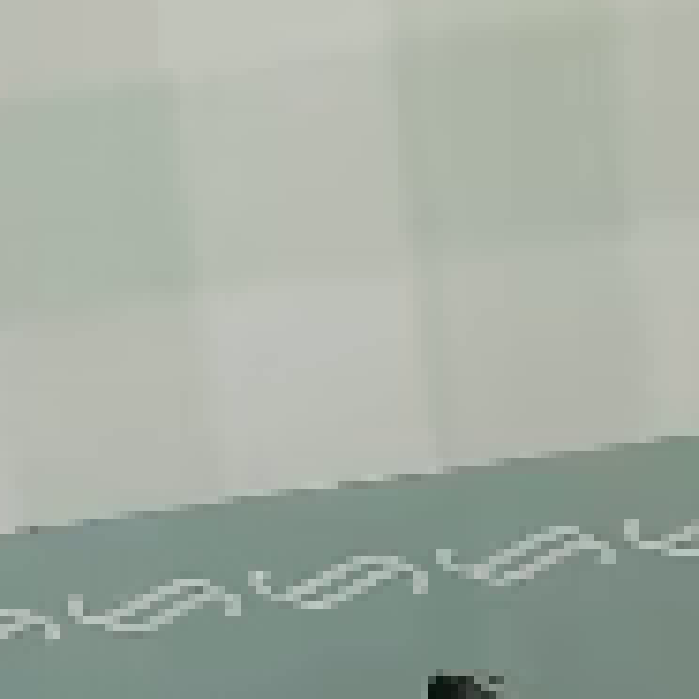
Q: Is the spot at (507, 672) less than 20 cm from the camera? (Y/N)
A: N
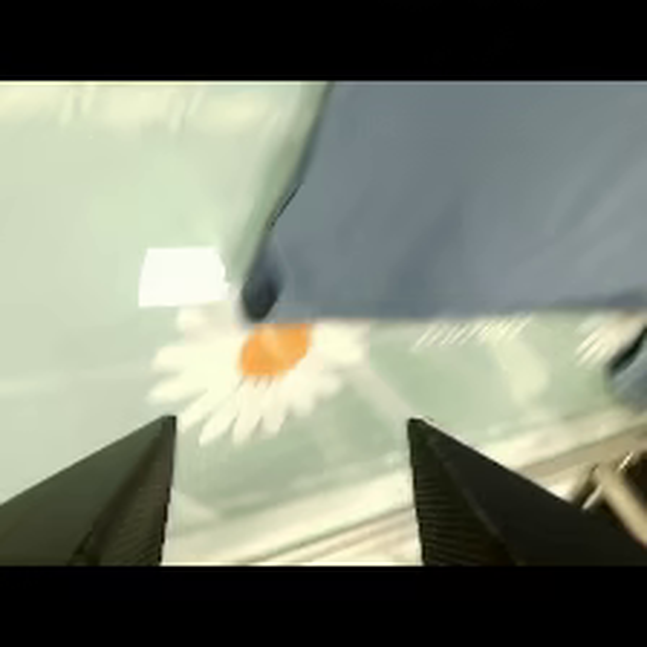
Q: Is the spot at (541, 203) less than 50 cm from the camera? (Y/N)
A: Y
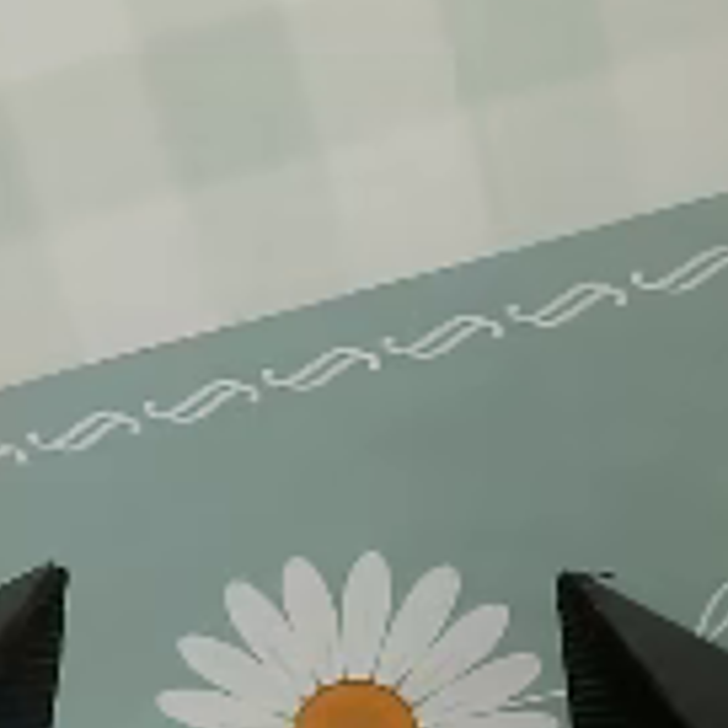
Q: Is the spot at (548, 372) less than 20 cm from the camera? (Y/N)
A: N
